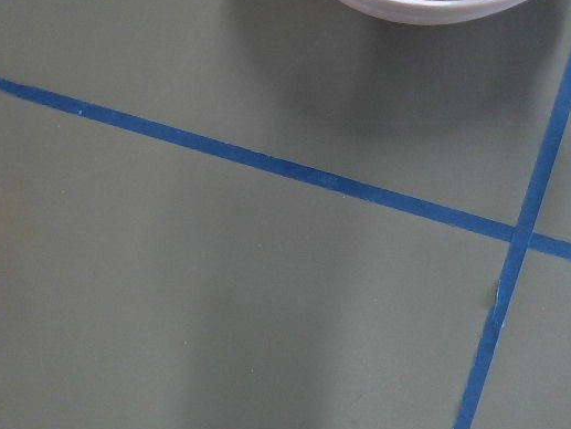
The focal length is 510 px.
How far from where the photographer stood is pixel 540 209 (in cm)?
29.9

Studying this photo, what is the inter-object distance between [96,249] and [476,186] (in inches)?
9.55

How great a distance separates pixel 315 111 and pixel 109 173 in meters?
0.138

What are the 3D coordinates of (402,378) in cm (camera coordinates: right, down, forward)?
(7.2, 10.1, 31.0)

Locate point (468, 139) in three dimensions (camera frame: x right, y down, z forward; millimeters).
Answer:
(111, -45, 304)

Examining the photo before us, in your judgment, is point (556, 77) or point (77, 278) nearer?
point (556, 77)

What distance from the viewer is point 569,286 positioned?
0.297 metres

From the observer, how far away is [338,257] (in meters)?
0.315

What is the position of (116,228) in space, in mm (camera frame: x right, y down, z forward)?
(-109, 9, 334)

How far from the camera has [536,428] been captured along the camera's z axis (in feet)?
0.984

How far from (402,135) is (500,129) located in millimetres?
58

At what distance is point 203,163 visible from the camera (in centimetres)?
32.6

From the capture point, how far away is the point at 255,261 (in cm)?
32.2

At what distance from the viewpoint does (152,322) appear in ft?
1.086

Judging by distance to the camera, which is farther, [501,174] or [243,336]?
[243,336]

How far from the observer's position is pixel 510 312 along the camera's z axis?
302 millimetres

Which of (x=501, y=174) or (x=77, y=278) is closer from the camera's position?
(x=501, y=174)

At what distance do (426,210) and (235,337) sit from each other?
0.143m

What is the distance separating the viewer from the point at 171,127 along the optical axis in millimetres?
328

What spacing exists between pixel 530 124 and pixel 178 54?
0.222m

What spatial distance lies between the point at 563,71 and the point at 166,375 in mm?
308
